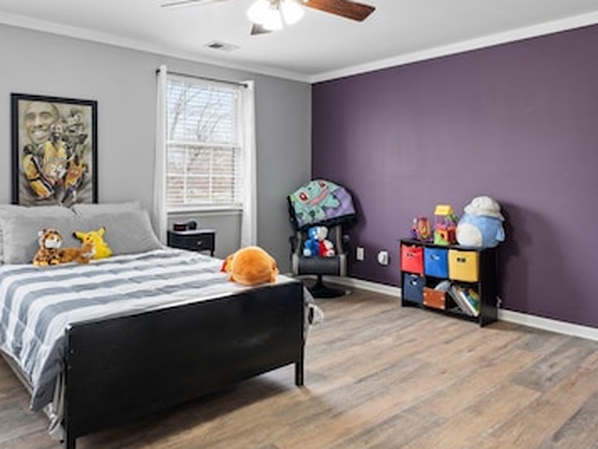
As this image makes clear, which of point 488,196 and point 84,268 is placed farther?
point 488,196

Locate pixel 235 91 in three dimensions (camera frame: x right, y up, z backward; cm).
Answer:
(-69, 144, -524)

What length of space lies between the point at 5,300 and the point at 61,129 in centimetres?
166

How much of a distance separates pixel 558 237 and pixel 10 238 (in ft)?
13.7

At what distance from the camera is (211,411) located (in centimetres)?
273

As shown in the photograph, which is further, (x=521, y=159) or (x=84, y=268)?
(x=521, y=159)

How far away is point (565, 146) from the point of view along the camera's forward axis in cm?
414

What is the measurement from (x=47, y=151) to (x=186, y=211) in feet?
4.72

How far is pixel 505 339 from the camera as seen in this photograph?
13.4 ft

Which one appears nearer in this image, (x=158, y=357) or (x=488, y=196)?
(x=158, y=357)

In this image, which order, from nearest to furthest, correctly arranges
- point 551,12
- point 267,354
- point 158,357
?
1. point 158,357
2. point 267,354
3. point 551,12

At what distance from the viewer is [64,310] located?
2.34m

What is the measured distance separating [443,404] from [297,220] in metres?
3.01

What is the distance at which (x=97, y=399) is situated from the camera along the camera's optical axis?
2.20 m

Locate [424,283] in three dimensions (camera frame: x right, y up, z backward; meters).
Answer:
(1.13, -0.52, -4.74)

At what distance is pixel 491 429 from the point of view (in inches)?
105

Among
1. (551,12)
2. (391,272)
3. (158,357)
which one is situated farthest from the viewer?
(391,272)

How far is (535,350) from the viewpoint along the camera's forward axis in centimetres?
384

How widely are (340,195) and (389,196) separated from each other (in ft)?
1.73

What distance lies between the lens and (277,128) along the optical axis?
5643 mm

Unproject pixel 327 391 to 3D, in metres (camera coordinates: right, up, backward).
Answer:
(0.15, -0.95, -3.02)

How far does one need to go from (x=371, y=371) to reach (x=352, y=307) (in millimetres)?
1548

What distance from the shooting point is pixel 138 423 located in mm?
2592
